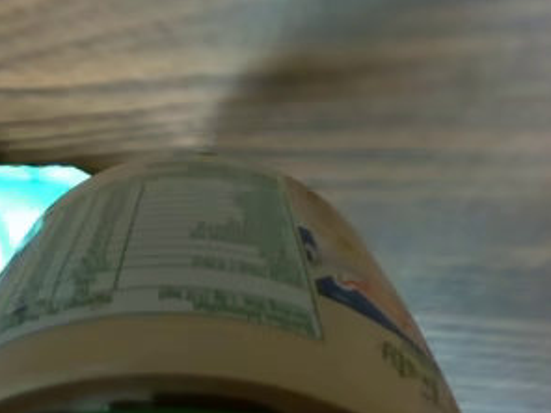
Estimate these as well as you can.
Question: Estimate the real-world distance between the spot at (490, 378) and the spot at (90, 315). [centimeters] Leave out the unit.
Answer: 16.3

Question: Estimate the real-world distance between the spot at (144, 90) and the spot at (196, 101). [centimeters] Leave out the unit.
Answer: 1.7

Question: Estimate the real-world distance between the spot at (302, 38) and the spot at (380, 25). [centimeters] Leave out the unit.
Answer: 2.1

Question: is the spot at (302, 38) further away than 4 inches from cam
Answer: Yes.

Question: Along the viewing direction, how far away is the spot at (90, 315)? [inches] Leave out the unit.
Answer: 2.3

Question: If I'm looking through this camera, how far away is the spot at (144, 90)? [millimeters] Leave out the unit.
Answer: 183

